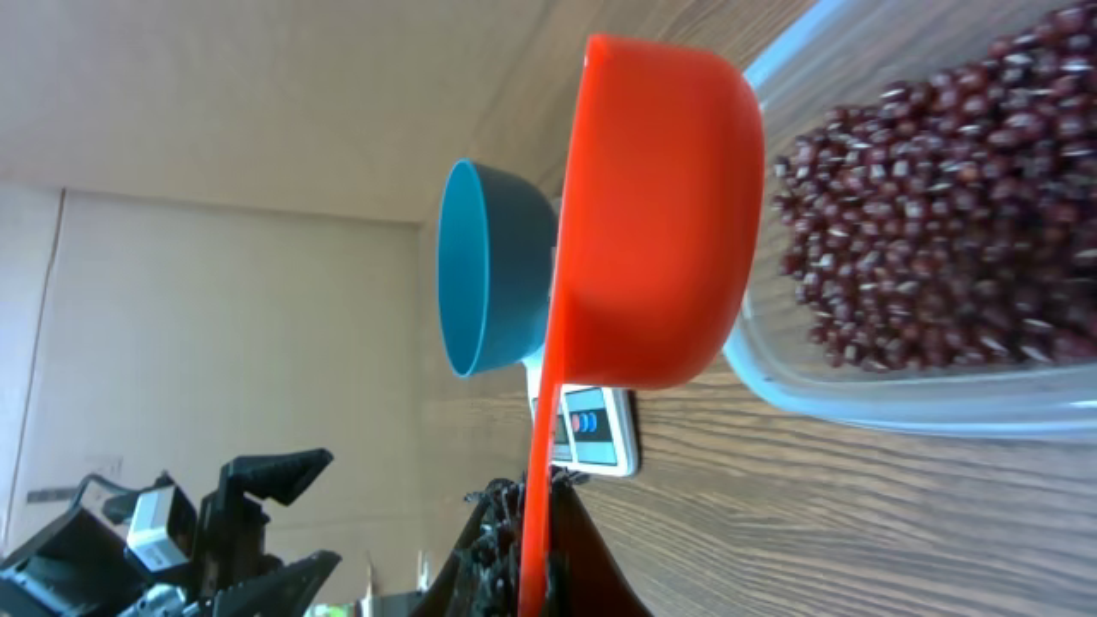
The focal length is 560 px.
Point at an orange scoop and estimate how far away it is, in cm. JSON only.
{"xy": [669, 151], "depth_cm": 9.3}
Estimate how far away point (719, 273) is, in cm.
9.5
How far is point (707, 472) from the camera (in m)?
0.314
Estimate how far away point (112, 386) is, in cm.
96.0
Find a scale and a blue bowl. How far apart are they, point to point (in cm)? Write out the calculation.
Scale: at (595, 451), depth ≈ 40.6 cm
Blue bowl: at (497, 220), depth ≈ 35.8 cm
Difference in the image plane ≈ 17.5 cm
Depth difference = 40.6 − 35.8 = 4.8 cm
Straight-line distance = √(difference in the image plane² + depth difference²) = √(17.5² + 4.8²) = 18.1 cm
